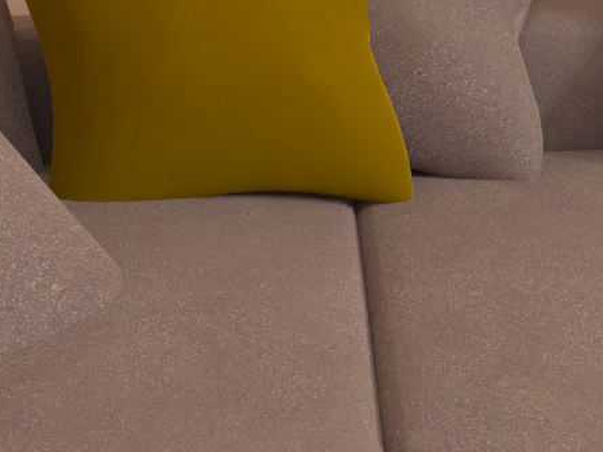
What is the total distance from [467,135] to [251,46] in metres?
0.38

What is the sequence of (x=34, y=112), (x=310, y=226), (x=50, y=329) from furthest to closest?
(x=34, y=112), (x=310, y=226), (x=50, y=329)

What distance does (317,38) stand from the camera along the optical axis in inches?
70.5

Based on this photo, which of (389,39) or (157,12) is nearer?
(157,12)

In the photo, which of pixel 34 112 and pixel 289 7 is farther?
pixel 34 112

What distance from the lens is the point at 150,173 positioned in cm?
177

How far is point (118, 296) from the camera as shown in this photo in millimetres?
1436

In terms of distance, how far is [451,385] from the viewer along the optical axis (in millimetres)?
1275

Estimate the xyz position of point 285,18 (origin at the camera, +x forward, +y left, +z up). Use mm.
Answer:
(1776, 24, 309)

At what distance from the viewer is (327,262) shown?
1593mm

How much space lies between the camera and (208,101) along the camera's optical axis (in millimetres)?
1747

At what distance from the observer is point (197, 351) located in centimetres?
132

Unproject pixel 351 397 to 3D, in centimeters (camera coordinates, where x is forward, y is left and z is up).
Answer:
(126, -5, -18)

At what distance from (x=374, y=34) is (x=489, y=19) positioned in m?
0.18

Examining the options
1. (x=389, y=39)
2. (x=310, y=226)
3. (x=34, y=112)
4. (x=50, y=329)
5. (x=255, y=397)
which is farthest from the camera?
(x=34, y=112)

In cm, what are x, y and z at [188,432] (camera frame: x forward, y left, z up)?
(116, 11, -20)

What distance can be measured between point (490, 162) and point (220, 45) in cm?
47

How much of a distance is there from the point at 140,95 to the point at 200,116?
94 millimetres

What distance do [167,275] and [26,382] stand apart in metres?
0.30

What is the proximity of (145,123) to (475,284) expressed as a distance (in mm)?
561

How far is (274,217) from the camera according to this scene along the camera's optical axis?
68.4 inches

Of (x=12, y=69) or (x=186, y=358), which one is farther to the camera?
(x=12, y=69)

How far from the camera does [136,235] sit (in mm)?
1627
